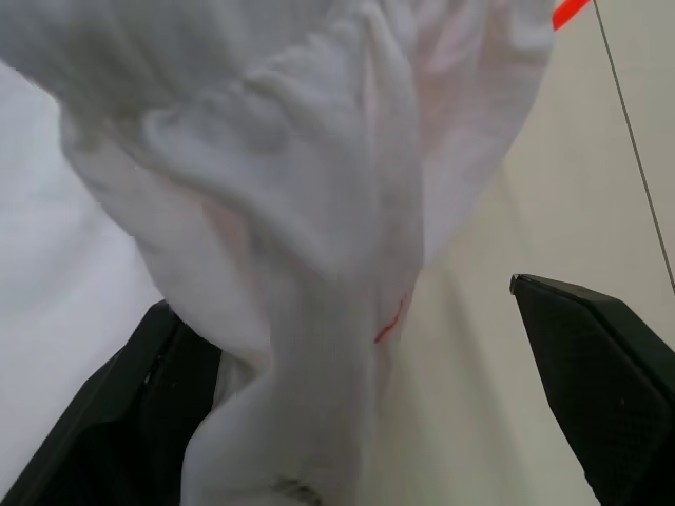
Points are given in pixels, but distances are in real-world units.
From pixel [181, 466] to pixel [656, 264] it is 9.1 in.
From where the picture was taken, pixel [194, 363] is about 2.7 in away.
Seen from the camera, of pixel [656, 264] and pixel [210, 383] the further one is pixel [656, 264].
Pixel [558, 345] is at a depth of 3.3 in.
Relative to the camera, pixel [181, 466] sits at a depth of 2.6 in.
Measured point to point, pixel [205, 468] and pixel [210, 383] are 0.5 in apart.
